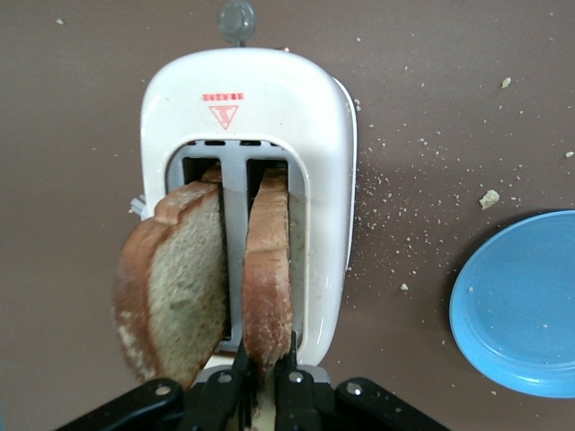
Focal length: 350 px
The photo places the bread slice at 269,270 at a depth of 5.2 in.
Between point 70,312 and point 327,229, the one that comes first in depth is point 327,229.
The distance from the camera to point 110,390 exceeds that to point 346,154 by 11.9 in.
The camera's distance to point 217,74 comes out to 7.6 in.
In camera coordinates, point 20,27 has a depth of 14.8 in.
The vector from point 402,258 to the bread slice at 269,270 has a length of 10.6 in.
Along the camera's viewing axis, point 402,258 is 14.5 in out.
